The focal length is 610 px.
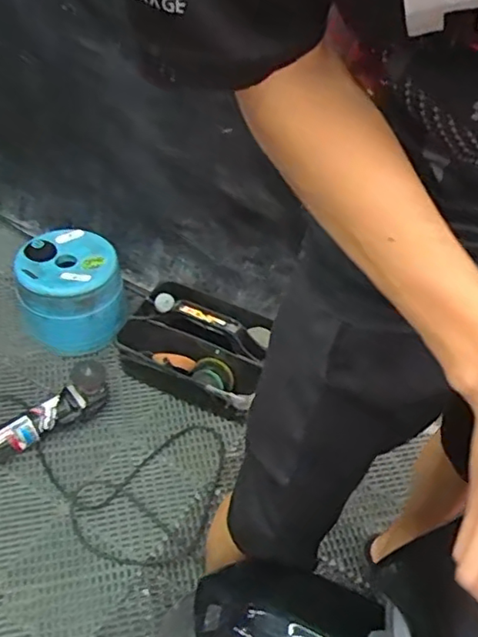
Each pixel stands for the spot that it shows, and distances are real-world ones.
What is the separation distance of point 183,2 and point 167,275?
4.160ft

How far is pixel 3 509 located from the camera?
1.202 meters

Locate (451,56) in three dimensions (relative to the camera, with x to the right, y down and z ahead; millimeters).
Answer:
(121, -149, 351)

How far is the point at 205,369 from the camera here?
4.503 ft

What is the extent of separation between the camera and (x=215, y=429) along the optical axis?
1.345m

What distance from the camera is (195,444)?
1.321m

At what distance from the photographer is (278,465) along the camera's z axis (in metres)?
0.551

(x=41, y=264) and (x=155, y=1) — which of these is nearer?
(x=155, y=1)

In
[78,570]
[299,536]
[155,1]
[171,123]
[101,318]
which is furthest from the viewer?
[101,318]

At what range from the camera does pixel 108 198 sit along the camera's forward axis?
1389mm

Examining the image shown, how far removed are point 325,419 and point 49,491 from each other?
34.63 inches

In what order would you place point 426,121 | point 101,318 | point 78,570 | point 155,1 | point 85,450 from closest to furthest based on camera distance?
point 155,1
point 426,121
point 78,570
point 85,450
point 101,318

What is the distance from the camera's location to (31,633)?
1.048 metres

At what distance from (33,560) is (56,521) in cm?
8.2

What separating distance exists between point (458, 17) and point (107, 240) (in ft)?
4.164

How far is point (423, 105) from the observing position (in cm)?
37.2

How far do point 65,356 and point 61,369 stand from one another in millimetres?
41

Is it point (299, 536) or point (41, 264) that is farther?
point (41, 264)

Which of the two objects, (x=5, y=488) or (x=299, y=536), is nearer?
(x=299, y=536)

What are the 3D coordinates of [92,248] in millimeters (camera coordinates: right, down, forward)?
(-344, -165, 1441)

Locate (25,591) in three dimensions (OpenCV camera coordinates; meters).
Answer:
(-0.389, 0.498, 1.098)

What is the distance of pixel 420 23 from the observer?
29.1cm

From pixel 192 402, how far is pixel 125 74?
0.713 meters
